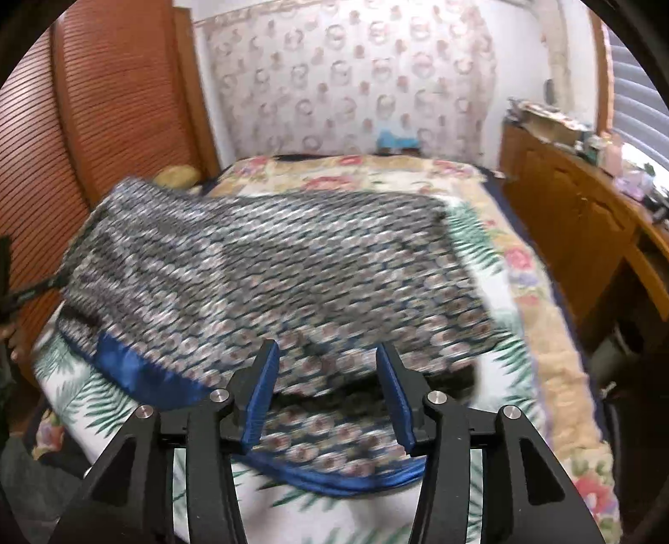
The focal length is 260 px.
(1) I want to know how far the spot at (249, 416) is from the camera.
Solution: 70 mm
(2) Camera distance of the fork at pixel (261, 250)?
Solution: fork not visible
